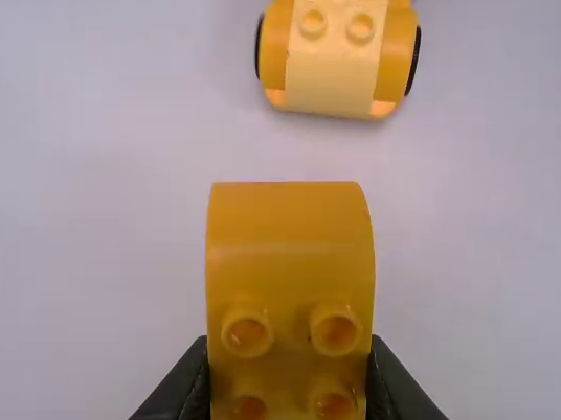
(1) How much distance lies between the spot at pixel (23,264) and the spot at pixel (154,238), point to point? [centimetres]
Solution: 7.0
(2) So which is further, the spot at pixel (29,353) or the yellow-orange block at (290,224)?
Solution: spot at pixel (29,353)
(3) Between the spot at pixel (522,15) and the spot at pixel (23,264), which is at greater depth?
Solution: spot at pixel (23,264)
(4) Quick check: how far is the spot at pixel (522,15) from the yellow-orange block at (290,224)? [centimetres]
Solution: 15.9
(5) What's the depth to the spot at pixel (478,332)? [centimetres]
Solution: 17.3
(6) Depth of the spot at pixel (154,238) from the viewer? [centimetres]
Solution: 19.1
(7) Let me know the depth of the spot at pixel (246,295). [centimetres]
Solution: 7.7
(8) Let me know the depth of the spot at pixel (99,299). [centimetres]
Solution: 19.4
